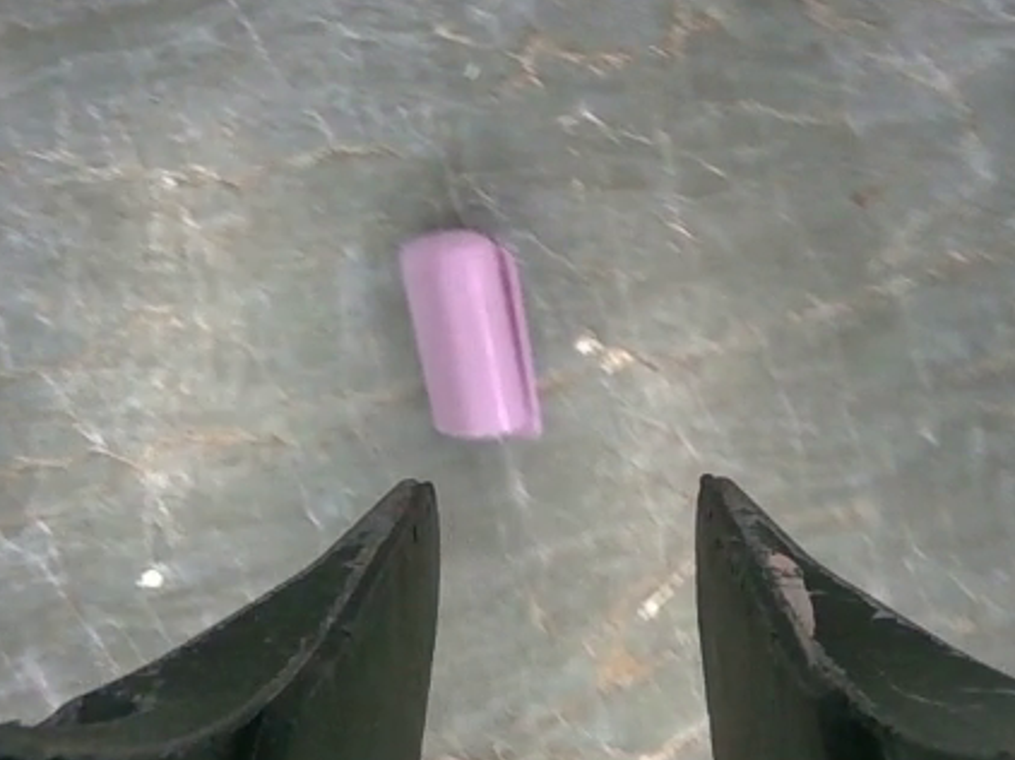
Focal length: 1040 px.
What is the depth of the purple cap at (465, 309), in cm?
20.3
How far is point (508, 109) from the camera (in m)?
0.21
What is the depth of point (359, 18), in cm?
20.6
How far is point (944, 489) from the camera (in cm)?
24.8
